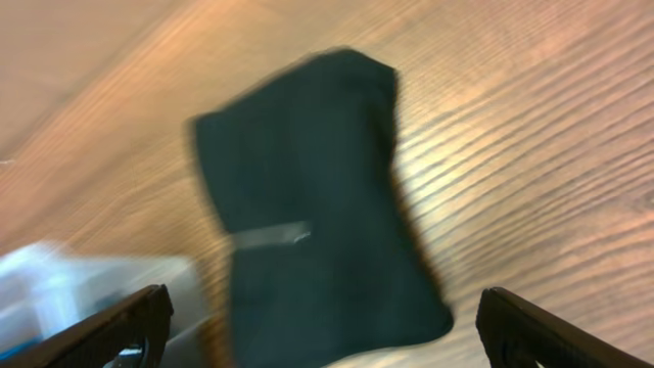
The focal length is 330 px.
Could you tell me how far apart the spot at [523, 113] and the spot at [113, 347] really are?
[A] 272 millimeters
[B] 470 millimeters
A
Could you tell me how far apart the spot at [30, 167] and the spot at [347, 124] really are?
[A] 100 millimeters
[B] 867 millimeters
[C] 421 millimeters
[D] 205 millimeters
C
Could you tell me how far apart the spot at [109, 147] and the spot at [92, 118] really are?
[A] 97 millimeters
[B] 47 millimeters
B
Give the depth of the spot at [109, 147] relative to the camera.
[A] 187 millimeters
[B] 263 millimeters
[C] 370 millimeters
C
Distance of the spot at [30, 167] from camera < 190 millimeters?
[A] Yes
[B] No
B
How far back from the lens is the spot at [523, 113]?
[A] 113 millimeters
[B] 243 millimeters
B
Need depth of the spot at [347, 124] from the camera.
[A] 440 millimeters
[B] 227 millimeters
B
